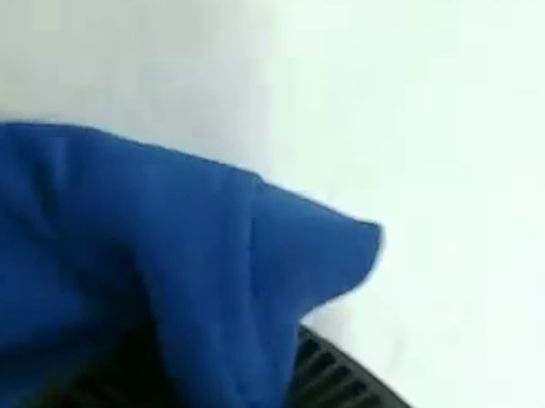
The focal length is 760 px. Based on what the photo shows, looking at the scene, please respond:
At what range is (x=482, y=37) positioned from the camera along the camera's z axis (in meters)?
0.140

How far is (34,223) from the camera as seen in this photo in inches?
4.84

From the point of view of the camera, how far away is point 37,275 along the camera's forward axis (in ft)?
0.409

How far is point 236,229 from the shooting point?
117 mm

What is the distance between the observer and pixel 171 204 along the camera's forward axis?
116 millimetres

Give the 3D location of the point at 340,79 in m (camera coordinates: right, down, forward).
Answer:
(0.013, -0.023, 0.142)

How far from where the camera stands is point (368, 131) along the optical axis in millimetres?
146

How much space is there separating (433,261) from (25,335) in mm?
80

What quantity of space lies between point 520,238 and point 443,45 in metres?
0.042

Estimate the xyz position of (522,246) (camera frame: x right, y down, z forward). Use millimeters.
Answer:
(50, 9, 154)

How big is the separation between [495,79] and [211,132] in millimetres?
54

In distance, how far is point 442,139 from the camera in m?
0.146

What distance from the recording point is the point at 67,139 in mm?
122

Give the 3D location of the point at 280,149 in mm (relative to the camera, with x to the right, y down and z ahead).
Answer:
(1, -11, 147)

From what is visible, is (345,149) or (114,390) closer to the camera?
(114,390)

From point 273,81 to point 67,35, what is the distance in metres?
0.039

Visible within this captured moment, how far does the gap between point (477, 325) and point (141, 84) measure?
3.32 inches

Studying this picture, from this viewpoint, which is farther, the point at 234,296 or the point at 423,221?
the point at 423,221

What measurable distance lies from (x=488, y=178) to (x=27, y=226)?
87 mm

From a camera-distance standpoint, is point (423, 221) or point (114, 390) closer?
point (114, 390)

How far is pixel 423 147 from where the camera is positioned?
147 mm
